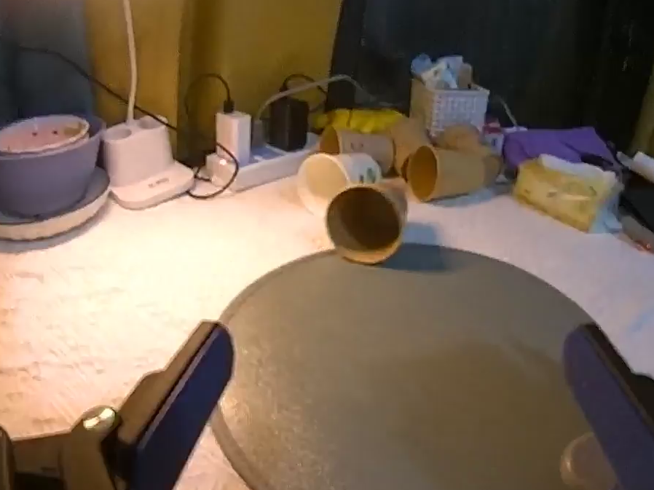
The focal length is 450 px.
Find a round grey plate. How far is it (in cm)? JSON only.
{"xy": [399, 410], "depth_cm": 26.2}
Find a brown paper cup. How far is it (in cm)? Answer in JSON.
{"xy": [367, 215], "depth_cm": 42.6}
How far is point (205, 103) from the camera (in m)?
0.532
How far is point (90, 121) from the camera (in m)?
0.423
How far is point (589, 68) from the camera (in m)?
1.139
